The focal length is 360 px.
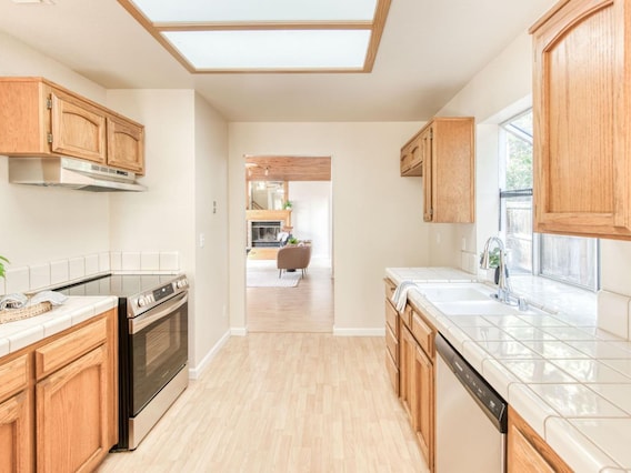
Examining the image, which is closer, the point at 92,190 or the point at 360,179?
the point at 92,190

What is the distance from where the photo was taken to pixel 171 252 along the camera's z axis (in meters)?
3.04

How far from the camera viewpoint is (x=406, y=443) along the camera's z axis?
2.23 metres

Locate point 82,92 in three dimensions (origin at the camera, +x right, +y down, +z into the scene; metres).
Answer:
(-1.79, -1.11, 2.74)

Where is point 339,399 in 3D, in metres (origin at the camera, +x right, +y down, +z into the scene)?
(0.18, 1.26, 2.78)

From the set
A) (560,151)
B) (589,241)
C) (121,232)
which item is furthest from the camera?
(121,232)

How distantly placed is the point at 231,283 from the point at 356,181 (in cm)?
189

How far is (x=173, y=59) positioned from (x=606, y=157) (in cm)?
253

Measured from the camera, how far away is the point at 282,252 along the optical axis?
8202mm

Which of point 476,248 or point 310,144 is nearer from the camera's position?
point 476,248

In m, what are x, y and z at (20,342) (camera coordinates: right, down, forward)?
(-1.19, 0.43, 1.44)

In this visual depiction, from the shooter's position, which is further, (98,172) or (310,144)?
(310,144)

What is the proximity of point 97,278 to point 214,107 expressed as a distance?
1.94m

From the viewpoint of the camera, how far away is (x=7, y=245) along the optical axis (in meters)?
2.08

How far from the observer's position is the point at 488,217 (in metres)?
2.83

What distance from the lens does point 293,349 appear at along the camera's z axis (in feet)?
12.6

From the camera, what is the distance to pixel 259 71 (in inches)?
106

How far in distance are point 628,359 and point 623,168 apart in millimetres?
672

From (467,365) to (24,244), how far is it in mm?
2557

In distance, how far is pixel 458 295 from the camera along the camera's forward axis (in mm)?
2501

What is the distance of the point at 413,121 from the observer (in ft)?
13.6

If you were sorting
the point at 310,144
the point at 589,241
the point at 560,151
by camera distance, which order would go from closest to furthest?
the point at 560,151
the point at 589,241
the point at 310,144

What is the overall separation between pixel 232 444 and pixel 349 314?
2.26 meters
